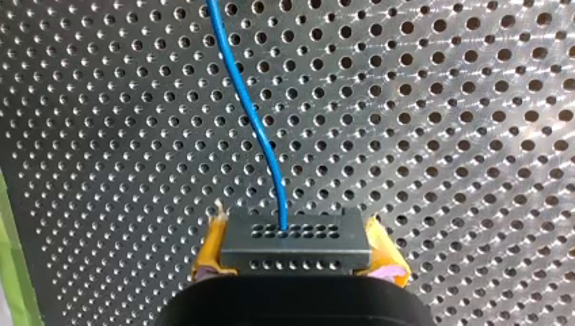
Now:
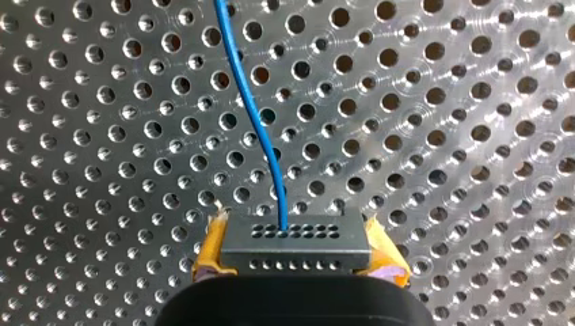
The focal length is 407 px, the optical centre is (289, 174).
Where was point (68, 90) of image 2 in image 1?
[206, 185]
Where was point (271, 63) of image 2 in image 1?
[331, 188]
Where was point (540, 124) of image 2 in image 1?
[493, 246]
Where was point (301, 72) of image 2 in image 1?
[348, 193]
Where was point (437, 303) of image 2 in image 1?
out of view
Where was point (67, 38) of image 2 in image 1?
[211, 157]
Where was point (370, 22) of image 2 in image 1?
[393, 175]
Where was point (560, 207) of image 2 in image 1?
[505, 295]
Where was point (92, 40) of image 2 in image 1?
[226, 160]
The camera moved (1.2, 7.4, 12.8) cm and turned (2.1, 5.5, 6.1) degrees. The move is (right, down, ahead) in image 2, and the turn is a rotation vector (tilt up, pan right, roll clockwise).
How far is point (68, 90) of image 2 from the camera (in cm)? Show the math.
In image 1: (206, 185)
Lens distortion: small
With the camera's turn undone = (206, 185) rotated by (-2.1, -5.5, -6.1) degrees = (167, 212)
Disparity in y = 212 − 90 = 122 px
Pixels from centre = 212 − 174 = 38 px
Depth = (focal length × move down − pixels from centre × move ahead) / disparity = (407 × 7.4 − 38 × 12.8) / 122 = (3011.8 − 486.4) / 122 = 2525.4 / 122 = 20.7 cm
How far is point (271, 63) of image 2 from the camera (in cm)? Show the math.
In image 1: (331, 188)
Lens distortion: small
With the camera's turn undone = (331, 188) rotated by (-2.1, -5.5, -6.1) degrees = (294, 200)
Disparity in y = 200 − 63 = 137 px
Pixels from centre = 200 − 174 = 26 px
Depth = (focal length × move down − pixels from centre × move ahead) / disparity = (407 × 7.4 − 26 × 12.8) / 137 = (3011.8 − 332.8) / 137 = 2679 / 137 = 19.6 cm
